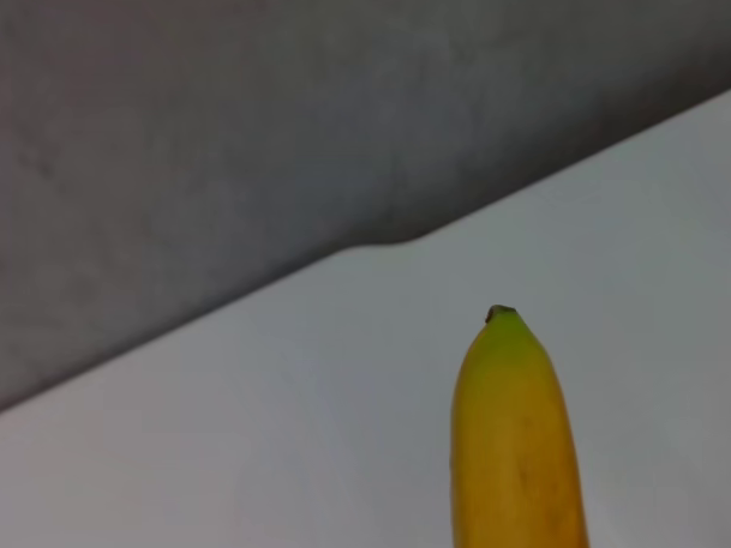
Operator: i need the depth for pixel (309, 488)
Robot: 42.1 centimeters
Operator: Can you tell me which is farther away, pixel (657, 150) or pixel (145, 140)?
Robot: pixel (657, 150)
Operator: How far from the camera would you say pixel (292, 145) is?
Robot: 47.7 centimeters
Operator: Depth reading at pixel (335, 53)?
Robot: 44.6 centimeters
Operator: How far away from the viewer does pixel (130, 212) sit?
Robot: 47.1 centimeters
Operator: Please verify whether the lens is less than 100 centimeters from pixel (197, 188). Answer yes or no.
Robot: yes
